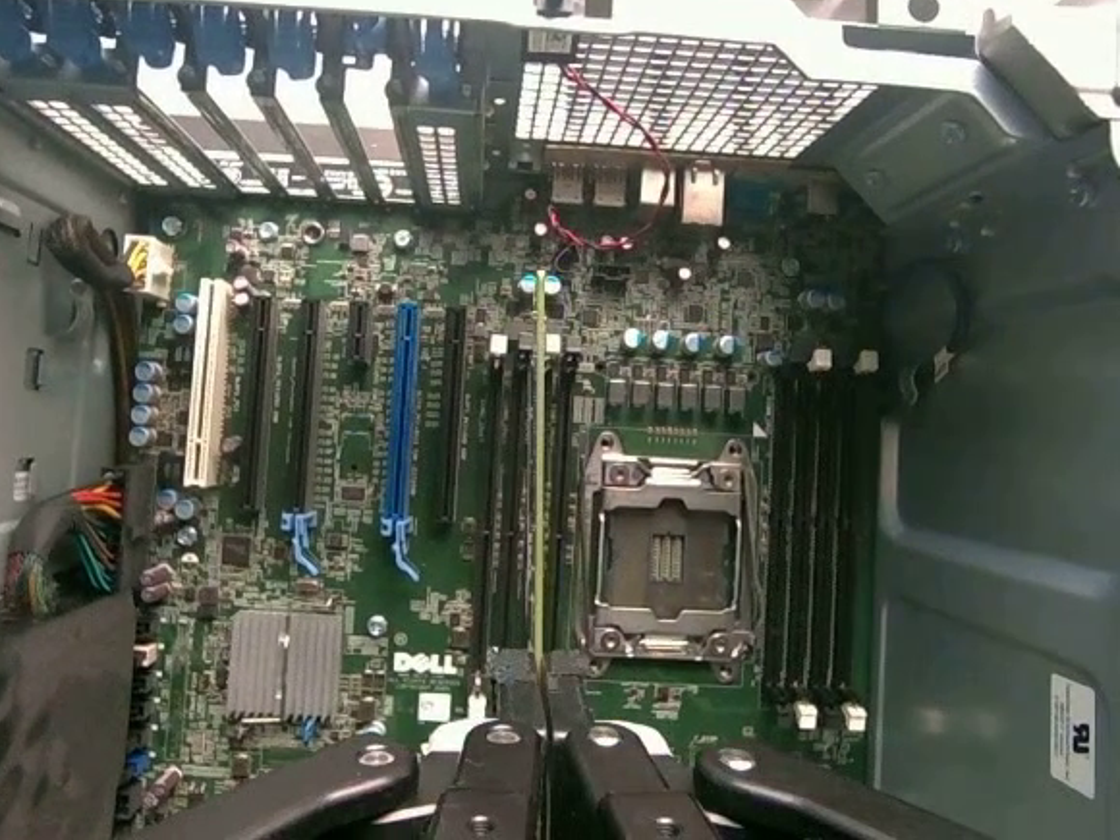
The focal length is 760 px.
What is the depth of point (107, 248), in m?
0.289
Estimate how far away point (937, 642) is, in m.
0.284
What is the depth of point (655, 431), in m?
0.329
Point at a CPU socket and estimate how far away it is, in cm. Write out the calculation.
Pixel: (667, 535)
Edges: (669, 458), (669, 659)
Apparent size = 659 − 458 = 201 px
Physical size ≈ 8.4 cm
Depth = focal length × physical size ÷ apparent size = 760 × 8.4 ÷ 201 = 31.8 cm
